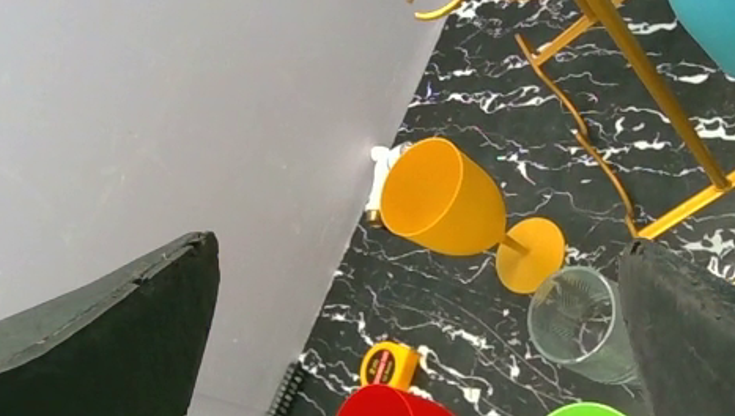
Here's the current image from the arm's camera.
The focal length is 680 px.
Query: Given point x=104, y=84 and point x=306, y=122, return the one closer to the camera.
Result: Point x=104, y=84
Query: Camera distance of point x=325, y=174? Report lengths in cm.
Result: 80.4 cm
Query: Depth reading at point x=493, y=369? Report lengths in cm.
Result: 61.8 cm
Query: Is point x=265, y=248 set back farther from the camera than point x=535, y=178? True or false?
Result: True
